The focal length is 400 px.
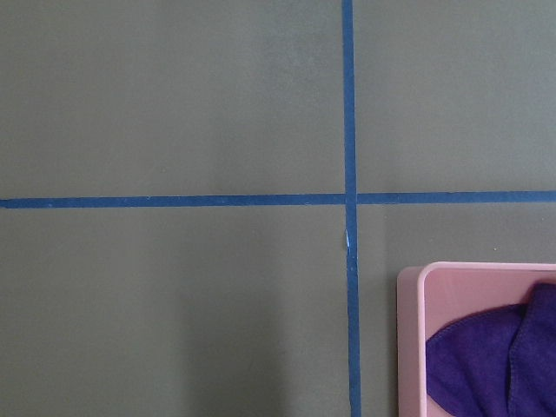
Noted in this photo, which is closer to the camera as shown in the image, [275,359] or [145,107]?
[275,359]

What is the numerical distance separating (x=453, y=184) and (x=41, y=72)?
1.365ft

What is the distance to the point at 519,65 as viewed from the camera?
374 mm

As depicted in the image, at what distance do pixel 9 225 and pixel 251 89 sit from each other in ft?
0.887

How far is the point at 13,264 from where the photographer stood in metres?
0.387

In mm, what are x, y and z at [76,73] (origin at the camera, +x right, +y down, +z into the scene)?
(-201, -133, 399)

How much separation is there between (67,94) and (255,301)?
275 mm

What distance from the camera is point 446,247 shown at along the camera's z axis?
0.365 metres

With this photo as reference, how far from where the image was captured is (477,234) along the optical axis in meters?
0.365

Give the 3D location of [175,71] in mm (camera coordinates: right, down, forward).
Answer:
(-102, -133, 393)

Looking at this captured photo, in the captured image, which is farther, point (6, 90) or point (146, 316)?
point (6, 90)

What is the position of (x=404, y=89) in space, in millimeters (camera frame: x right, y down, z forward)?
(118, -111, 379)

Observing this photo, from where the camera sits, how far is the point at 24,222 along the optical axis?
1.278 ft

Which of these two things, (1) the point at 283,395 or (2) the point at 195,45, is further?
(2) the point at 195,45

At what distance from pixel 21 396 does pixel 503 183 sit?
0.490 metres

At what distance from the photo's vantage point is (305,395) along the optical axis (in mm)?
361

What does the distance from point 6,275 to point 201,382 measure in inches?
8.45

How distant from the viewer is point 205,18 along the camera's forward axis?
1.298 feet

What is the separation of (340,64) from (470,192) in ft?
0.557

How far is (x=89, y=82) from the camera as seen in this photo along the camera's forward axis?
397 millimetres

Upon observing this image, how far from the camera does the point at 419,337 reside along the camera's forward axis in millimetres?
264
